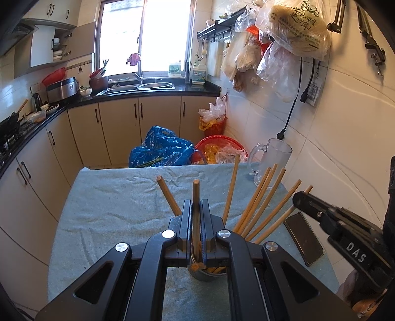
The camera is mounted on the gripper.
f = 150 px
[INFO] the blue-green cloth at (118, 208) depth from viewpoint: 34 cm
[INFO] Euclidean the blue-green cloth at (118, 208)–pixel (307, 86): 74 cm
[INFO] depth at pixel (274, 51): 40 cm
